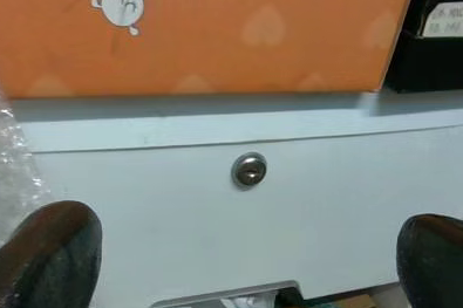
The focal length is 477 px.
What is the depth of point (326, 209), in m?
0.331
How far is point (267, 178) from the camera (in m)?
0.298
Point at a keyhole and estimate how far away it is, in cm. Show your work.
Location: (251, 169)
Edges: (232, 179), (265, 162)
Apparent size = √((265 − 232)² + (179 − 162)²) = 37 px
Physical size ≈ 2.3 cm
Depth = focal length × physical size / apparent size = 477 × 2.3 / 37 = 29.7 cm
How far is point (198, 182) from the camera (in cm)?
28.3
